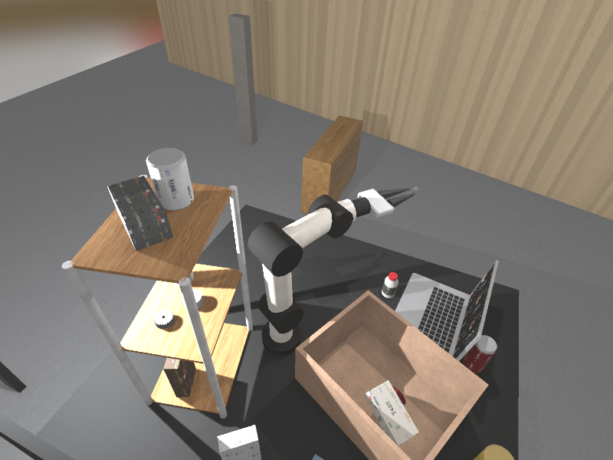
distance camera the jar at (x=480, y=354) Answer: 107cm.
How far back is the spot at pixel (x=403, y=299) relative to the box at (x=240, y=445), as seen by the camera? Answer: 50cm.
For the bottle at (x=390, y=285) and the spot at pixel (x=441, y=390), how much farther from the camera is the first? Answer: 22cm.
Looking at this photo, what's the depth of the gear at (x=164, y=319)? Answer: 89cm.
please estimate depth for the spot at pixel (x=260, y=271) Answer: 141cm.
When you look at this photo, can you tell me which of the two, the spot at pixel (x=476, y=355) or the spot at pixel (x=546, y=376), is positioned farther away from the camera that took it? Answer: The spot at pixel (x=546, y=376).
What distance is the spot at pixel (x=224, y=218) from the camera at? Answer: 272cm.
